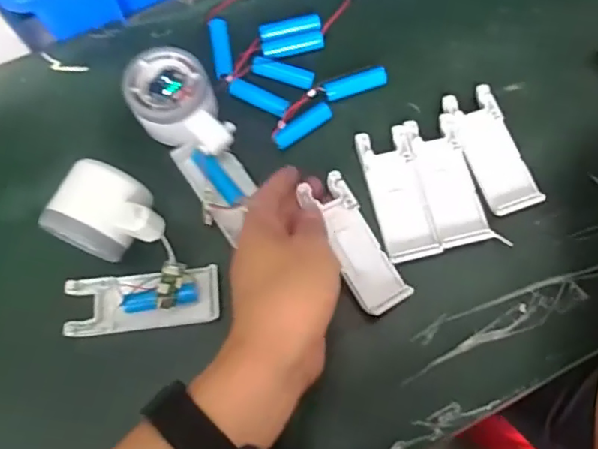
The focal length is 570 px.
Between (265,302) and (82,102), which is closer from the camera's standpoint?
(265,302)

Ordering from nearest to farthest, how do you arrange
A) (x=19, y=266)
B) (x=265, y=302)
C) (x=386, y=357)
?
(x=265, y=302) → (x=386, y=357) → (x=19, y=266)

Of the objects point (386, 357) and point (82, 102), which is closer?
point (386, 357)

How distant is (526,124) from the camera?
44.4 cm

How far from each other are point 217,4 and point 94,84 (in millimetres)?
121

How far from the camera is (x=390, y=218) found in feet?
1.376

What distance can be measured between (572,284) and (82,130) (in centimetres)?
39.5

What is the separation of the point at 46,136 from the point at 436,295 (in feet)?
1.071

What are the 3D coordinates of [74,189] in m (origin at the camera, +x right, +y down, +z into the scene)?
(-0.148, -0.023, 0.387)

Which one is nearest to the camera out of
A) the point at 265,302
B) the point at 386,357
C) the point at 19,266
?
the point at 265,302

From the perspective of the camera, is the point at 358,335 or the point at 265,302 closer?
the point at 265,302

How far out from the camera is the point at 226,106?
45.4cm

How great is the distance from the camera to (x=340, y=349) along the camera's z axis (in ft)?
1.316

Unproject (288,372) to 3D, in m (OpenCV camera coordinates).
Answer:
(-0.005, 0.076, 0.293)

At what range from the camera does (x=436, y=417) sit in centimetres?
37.9

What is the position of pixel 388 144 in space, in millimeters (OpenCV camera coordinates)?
(69, -62, 435)

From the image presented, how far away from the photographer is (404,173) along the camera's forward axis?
1.409ft

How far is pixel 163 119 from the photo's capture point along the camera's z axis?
0.409m

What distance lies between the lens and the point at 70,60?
0.471m

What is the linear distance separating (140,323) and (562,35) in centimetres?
40.5

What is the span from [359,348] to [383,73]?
214mm

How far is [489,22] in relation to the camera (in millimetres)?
468

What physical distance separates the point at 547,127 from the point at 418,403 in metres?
0.239
